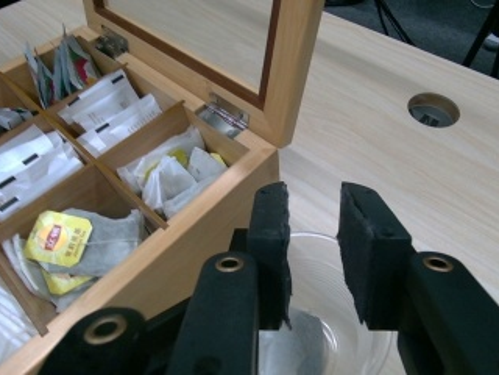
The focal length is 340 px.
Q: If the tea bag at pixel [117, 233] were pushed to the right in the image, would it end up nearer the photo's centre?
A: Yes.
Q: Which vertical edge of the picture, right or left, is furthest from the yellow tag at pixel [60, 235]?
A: Right.
